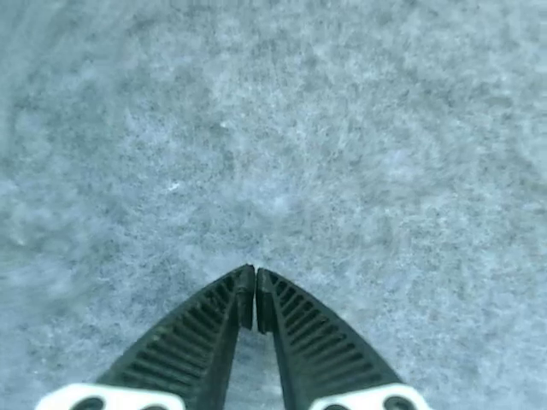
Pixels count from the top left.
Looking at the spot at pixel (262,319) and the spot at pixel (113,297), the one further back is the spot at pixel (113,297).
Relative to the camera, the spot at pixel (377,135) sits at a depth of 14.0 cm.
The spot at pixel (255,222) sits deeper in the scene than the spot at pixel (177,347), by 5.0 cm.
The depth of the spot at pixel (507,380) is 12.6 cm.
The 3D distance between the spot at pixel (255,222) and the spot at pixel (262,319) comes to 3.9 cm.
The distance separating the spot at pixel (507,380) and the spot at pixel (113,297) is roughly 13.6 cm.
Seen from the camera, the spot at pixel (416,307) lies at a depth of 13.1 cm.
